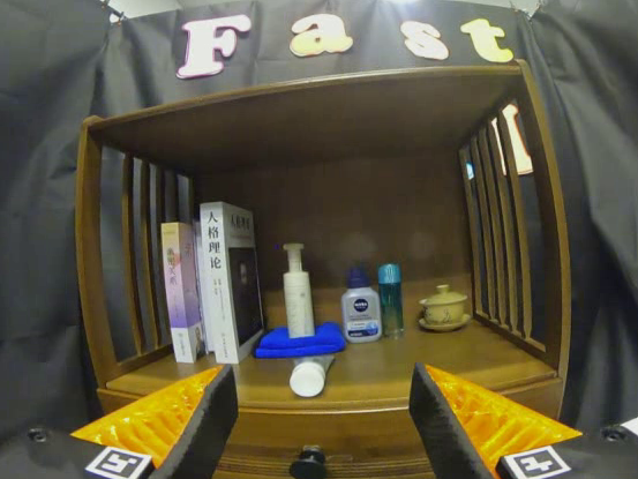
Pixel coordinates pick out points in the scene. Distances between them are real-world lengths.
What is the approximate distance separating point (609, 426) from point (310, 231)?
3.669 feet

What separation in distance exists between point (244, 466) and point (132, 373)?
21.2cm

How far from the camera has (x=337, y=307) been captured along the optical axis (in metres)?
0.701

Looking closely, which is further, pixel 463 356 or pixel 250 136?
pixel 250 136

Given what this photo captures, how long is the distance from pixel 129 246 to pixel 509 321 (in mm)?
561

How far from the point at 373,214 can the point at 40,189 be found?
0.901 m

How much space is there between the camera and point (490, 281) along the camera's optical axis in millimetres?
566

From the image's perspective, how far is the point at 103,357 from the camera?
15.73 inches

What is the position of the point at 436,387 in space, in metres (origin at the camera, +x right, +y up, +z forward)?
(0.042, -0.062, 0.123)

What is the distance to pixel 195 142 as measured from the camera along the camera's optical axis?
0.525 meters

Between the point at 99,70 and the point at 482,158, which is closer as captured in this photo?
the point at 482,158

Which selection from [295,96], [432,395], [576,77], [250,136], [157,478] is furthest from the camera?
[576,77]

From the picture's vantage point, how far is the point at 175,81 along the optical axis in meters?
1.270

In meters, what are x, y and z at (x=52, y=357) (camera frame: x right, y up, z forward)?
(-0.683, -0.355, 0.747)

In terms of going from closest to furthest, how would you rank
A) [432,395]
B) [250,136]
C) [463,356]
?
[432,395] < [463,356] < [250,136]

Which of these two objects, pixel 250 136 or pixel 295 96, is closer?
pixel 295 96

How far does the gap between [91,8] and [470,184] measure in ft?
5.837

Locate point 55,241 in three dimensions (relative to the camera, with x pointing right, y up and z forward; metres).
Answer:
(-0.712, -0.018, 0.846)

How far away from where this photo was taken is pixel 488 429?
0.092m

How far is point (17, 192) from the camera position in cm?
77.4

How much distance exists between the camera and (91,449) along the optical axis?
2.64 inches

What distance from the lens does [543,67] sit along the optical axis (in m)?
1.299

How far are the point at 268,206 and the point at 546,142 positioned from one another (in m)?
0.519
